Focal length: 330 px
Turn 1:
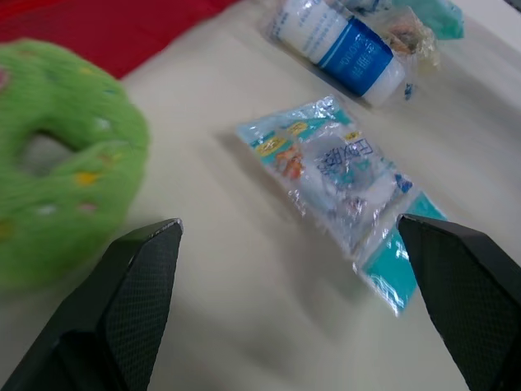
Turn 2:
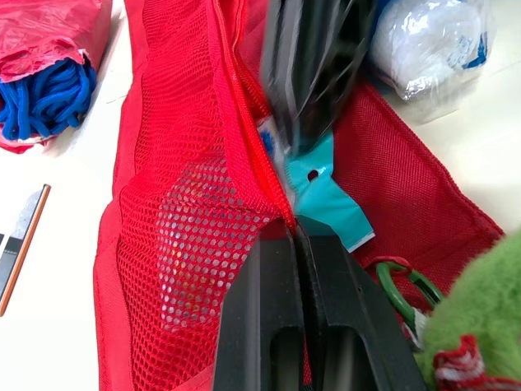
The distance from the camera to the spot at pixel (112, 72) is 36.9 cm.
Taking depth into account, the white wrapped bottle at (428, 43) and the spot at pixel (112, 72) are 35.7 cm apart.
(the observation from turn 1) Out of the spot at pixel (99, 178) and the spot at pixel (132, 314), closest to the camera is the spot at pixel (132, 314).
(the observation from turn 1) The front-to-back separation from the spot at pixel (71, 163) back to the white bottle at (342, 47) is 9.8 cm.
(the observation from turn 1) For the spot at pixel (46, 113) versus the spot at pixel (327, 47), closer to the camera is the spot at pixel (46, 113).
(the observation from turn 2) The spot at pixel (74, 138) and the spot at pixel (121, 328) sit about 31.4 cm from each other.
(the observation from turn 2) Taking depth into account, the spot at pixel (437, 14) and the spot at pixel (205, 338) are 13.4 cm apart.
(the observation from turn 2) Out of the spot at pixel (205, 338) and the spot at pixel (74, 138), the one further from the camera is the spot at pixel (74, 138).
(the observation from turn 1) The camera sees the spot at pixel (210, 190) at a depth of 12.4 cm.
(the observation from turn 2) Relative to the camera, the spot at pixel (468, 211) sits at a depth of 9.3 cm.
